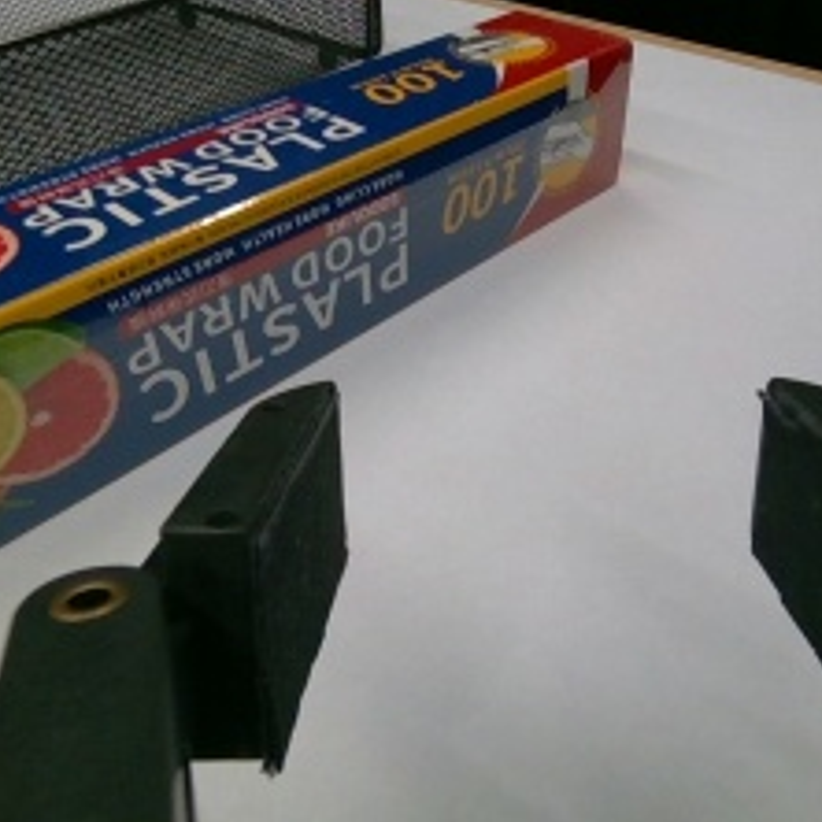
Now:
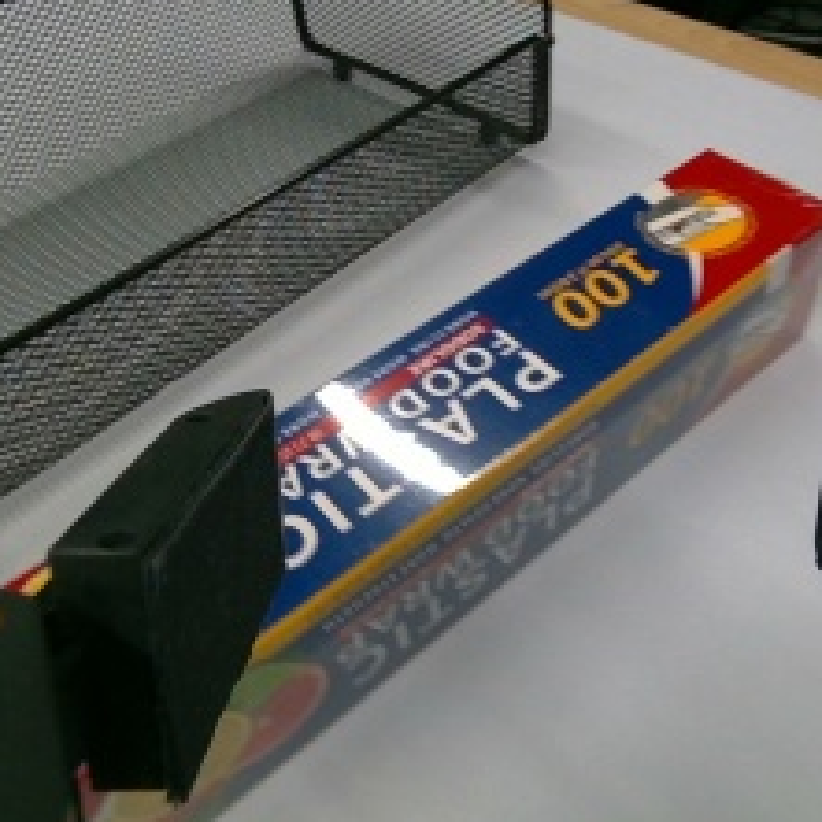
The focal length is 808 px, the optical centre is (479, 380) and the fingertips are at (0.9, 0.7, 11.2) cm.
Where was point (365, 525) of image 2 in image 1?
[156, 220]
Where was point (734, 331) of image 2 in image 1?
[540, 131]
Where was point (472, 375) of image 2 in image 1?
[279, 132]
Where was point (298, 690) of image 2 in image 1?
[82, 386]
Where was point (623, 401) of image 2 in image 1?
[429, 159]
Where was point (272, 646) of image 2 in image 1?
[46, 309]
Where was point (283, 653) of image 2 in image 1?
[59, 320]
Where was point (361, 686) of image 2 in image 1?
[159, 428]
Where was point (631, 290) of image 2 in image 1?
[438, 83]
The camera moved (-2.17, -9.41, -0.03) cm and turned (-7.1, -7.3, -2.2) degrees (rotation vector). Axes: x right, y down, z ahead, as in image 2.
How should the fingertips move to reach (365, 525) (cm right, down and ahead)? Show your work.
Match in image 1: (156, 220)
Lens distortion: small
Corrected for the turn = (156, 220) rotated by (7.1, 7.3, 2.2) degrees = (270, 111)
Parallax in y = 111 - 525 = -414 px
Pixels from centre = 111 - 380 = -269 px
Depth = (focal length * move down - pixels from centre * move ahead) / parallax = (808 * (-9.41) - (-269) * (-0.03)) / (-414) = (-7603.28 - 8.07) / (-414) = -7611.35 / (-414) = 18.4 cm
Right of the camera = (x - centre x) * depth / focal length = (365 - 479) * 18.4 / 808 = -2.6 cm
Down from the camera = (y - centre y) * depth / focal length = (525 - 380) * 18.4 / 808 = 3.3 cm
Offset = (right, down, depth) - fingertips = (-2.6, 3.3, 18.4) - (0.9, 0.7, 11.2) = (-3.5, 2.6, 7.2) cm
If I closed now, would that point be between the fingertips? no
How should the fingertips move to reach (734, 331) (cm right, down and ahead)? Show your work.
Match in image 1: (540, 131)
Lens distortion: small
Corrected for the turn = (540, 131) rotated by (7.1, 7.3, 2.2) degrees = (663, 15)
Parallax in y = 15 - 331 = -316 px
Pixels from centre = 15 - 380 = -365 px
Depth = (focal length * move down - pixels from centre * move ahead) / parallax = (808 * (-9.41) - (-365) * (-0.03)) / (-316) = (-7603.28 - 10.95) / (-316) = -7614.23 / (-316) = 24.1 cm
Right of the camera = (x - centre x) * depth / focal length = (734 - 479) * 24.1 / 808 = 7.6 cm
Down from the camera = (y - centre y) * depth / focal length = (331 - 380) * 24.1 / 808 = -1.5 cm
Offset = (right, down, depth) - fingertips = (7.6, -1.5, 24.1) - (0.9, 0.7, 11.2) = (6.7, -2.2, 12.9) cm
If I closed now, would that point be between the fingertips? no
